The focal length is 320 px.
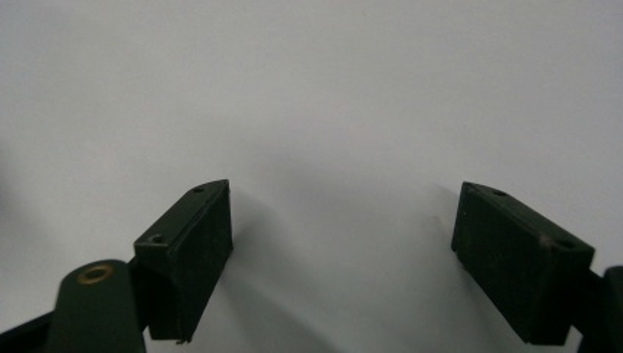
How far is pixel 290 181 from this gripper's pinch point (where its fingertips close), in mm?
18

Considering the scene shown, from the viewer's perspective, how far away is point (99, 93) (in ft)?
0.455

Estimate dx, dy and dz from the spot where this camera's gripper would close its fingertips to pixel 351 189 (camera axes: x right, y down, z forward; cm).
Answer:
(0.6, -0.2, 0.3)

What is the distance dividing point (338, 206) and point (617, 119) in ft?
0.397

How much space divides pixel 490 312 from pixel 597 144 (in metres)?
0.089

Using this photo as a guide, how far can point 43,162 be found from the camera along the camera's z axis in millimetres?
123

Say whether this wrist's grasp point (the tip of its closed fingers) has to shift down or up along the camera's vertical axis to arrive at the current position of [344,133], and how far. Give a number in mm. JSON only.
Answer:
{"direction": "up", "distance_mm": 24}

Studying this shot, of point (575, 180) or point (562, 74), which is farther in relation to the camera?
point (562, 74)

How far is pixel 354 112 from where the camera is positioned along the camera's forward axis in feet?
0.432

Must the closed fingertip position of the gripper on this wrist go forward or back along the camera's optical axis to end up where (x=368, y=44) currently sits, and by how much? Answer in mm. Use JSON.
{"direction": "forward", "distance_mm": 39}

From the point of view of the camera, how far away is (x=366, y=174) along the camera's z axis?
11.8 centimetres

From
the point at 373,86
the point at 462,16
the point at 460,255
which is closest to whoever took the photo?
the point at 460,255

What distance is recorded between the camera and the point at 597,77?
0.462 feet

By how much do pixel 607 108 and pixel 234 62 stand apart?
161 mm

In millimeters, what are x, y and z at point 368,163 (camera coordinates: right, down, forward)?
(21, -5, 120)

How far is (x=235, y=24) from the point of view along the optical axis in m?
0.161

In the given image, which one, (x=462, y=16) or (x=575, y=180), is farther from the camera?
(x=462, y=16)

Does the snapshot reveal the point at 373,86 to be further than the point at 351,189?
Yes

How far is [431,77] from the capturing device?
14.1 cm

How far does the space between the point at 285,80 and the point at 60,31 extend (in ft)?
0.393

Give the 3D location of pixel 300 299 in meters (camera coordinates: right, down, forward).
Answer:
(-0.003, 0.038, 0.099)

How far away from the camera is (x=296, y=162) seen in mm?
120

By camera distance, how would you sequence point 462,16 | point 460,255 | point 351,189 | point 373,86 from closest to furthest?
point 460,255 → point 351,189 → point 373,86 → point 462,16

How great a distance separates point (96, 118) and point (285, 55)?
86 millimetres

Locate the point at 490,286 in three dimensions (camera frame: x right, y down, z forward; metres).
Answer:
(0.043, 0.027, 0.077)

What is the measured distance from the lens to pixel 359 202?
0.113 m
